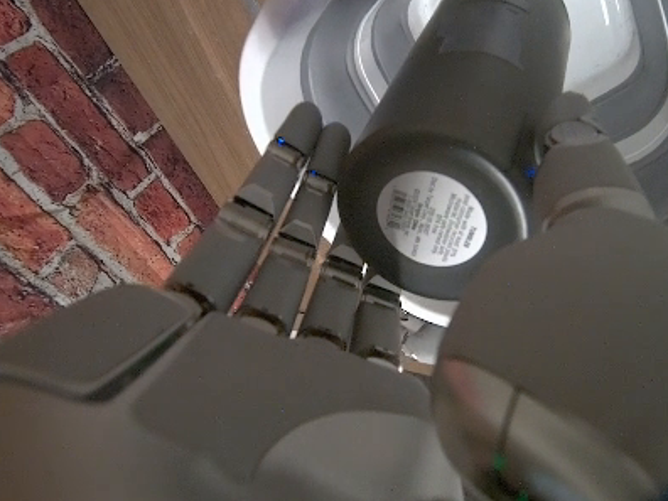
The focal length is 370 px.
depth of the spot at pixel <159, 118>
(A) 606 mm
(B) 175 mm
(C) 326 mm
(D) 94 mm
A
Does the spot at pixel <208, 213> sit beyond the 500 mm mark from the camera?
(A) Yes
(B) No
A
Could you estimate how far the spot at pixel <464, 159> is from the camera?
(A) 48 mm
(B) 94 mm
B
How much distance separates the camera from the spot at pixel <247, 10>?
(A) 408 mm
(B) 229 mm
A
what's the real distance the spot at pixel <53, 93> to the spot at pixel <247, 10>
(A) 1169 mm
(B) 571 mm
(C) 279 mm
C
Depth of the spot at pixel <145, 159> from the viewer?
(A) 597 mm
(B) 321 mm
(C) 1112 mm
A
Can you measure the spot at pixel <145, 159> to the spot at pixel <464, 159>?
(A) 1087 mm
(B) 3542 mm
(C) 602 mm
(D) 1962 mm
C
